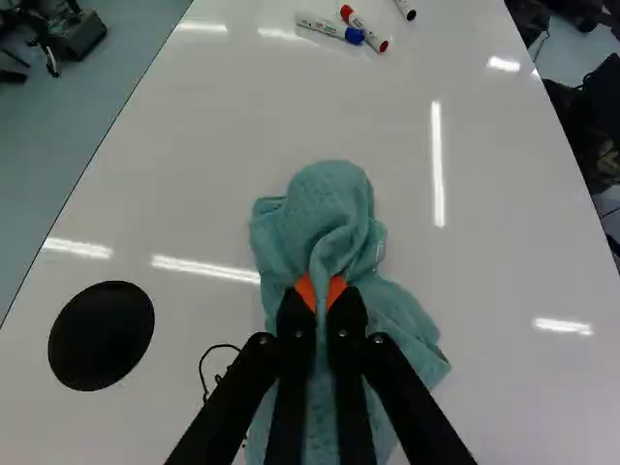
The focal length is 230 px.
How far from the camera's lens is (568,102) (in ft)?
2.92

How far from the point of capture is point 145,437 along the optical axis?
0.17 meters

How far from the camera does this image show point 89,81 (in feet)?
4.55

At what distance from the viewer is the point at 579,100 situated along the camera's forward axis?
33.44 inches

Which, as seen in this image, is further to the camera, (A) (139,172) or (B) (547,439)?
(A) (139,172)

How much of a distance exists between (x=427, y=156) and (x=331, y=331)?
0.854ft

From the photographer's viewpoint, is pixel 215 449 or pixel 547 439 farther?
pixel 547 439

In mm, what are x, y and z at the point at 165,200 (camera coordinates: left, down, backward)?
(166, -45, -250)

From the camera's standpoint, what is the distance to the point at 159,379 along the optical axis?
18.7 centimetres

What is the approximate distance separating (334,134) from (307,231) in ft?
0.62

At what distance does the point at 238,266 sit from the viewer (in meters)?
0.23

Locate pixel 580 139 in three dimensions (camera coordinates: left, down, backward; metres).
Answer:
(-1.103, -0.431, -0.933)

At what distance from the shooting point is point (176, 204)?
248 millimetres

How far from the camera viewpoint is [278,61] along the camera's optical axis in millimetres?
345

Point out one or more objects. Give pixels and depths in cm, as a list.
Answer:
- markers [365,29]: 36.5 cm
- towel [331,207]: 15.9 cm
- table [175,194]: 25.3 cm

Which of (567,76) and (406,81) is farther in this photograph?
(567,76)

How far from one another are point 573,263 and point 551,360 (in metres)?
0.11

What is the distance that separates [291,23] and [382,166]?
12.57 inches
